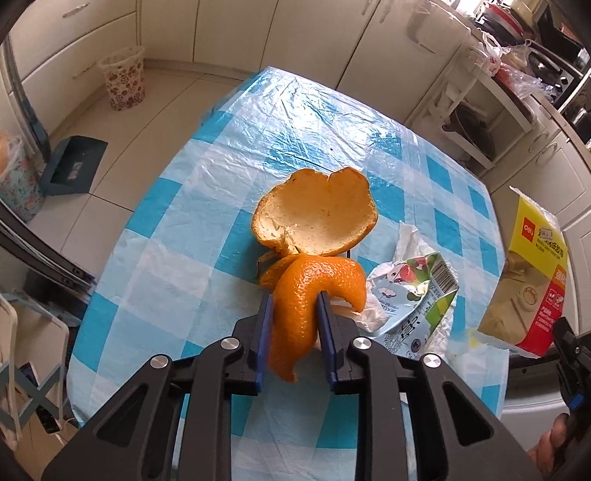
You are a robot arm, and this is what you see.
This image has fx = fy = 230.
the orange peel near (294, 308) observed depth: 11.4 cm.
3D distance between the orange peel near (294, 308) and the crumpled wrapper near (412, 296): 9.7 cm.
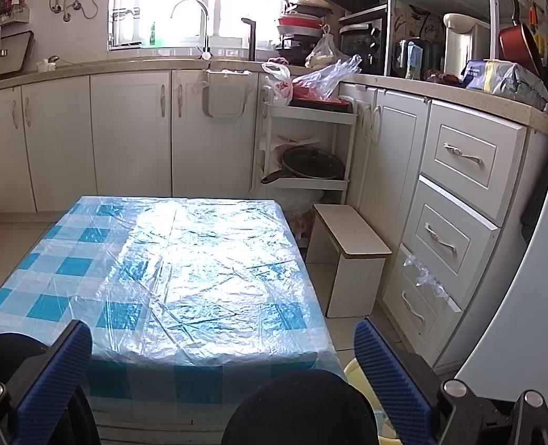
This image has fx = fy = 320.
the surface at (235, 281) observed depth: 48.2 cm.
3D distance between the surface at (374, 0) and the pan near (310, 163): 98.4 cm.
